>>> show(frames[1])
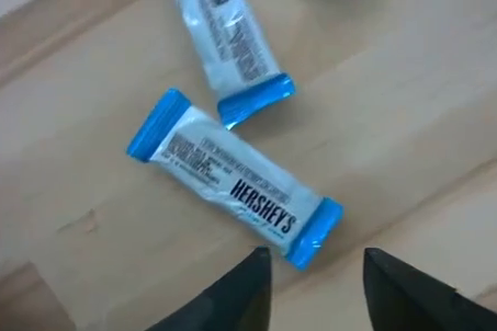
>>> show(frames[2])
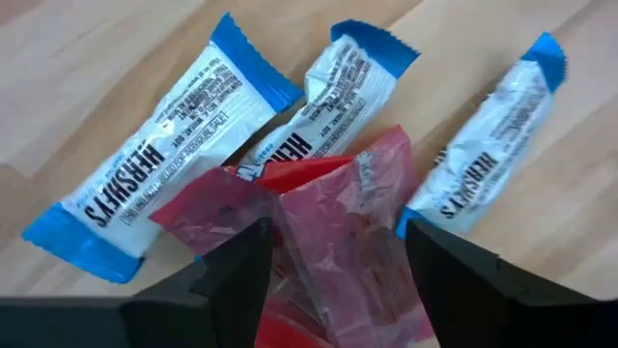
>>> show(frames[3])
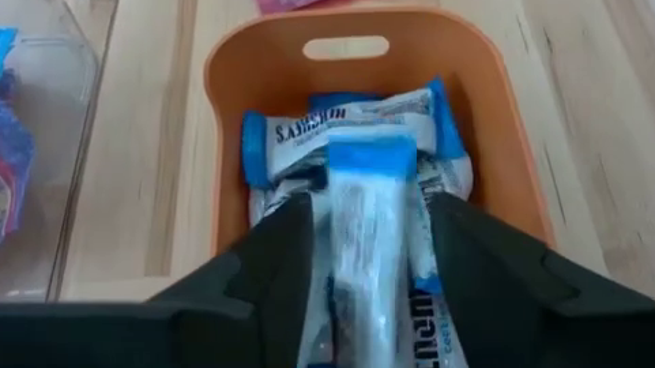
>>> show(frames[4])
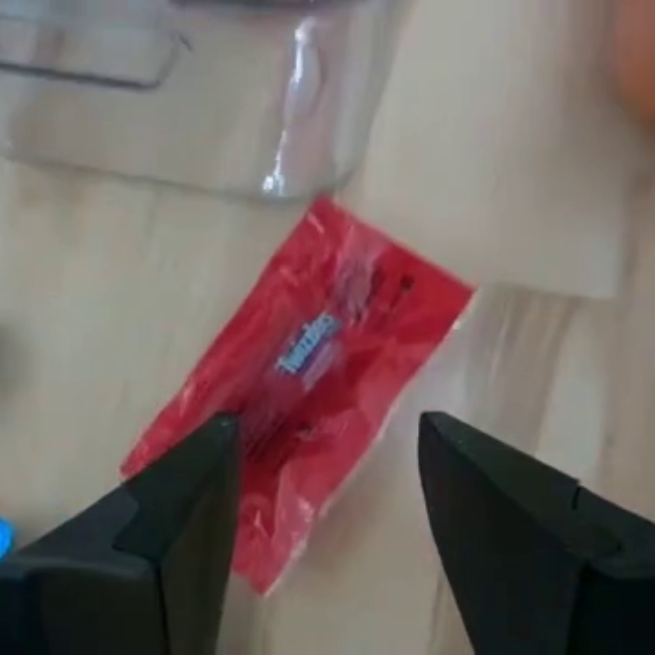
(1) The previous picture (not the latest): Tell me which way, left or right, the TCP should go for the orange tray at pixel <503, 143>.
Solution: right
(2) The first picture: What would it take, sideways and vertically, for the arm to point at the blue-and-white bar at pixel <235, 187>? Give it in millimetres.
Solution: 32 left, then 7 up
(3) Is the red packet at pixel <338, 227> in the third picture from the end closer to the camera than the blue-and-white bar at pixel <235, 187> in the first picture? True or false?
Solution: True
